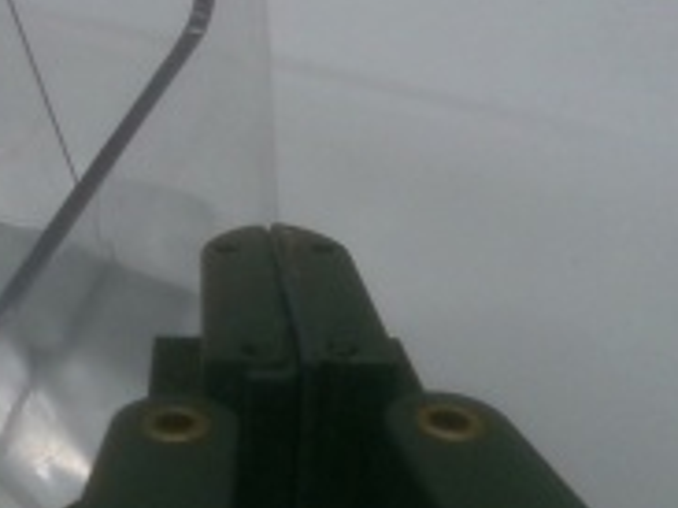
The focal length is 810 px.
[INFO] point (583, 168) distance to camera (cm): 18.6
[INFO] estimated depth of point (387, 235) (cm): 17.5
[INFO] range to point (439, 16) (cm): 21.7
